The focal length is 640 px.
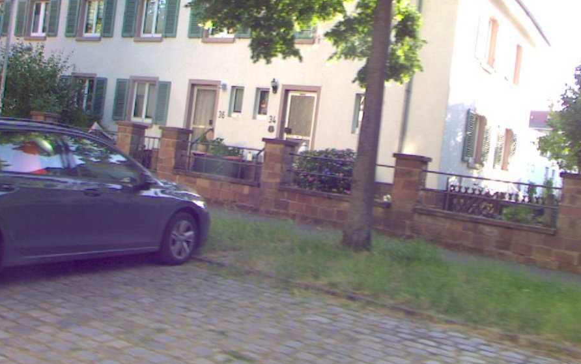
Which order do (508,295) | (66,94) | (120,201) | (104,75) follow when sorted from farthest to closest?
(104,75) → (66,94) → (508,295) → (120,201)

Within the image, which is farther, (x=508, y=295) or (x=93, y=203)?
(x=508, y=295)

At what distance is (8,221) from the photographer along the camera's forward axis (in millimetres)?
5538

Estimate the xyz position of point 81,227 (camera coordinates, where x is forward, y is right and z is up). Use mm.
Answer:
(6230, -2018, -428)

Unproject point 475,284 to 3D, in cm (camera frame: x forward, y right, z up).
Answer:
(760, 219, -116)

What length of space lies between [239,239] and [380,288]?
8.58 feet

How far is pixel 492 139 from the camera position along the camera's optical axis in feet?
63.9

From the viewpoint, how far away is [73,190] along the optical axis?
6.07 metres

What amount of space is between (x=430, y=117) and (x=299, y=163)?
3496mm

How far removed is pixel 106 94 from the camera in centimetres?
2202

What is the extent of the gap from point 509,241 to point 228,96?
10.6m

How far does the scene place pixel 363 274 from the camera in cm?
745

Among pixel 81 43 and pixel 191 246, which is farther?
pixel 81 43

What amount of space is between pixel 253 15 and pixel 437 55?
8.32 meters

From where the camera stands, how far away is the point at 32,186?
5728 millimetres

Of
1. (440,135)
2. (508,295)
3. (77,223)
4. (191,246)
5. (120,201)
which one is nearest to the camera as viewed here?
(77,223)

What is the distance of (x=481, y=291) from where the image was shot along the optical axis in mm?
6940

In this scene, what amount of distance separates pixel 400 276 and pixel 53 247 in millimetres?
3960

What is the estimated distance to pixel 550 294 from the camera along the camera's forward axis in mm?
6898

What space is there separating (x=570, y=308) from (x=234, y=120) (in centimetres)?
1382

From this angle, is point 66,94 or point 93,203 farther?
point 66,94

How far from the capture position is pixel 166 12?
67.8 feet

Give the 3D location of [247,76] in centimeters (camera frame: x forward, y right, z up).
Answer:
(1896, -127, 300)
